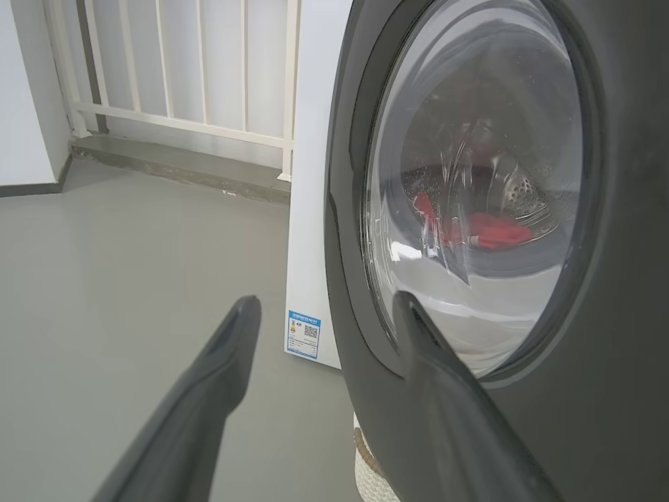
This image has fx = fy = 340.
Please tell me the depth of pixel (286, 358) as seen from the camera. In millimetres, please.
674 mm
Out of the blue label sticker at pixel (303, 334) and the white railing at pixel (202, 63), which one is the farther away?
the white railing
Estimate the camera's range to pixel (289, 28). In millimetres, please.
1008 mm
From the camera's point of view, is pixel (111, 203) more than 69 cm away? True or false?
true
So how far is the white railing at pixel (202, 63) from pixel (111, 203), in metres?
0.569 m
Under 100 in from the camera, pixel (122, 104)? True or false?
true
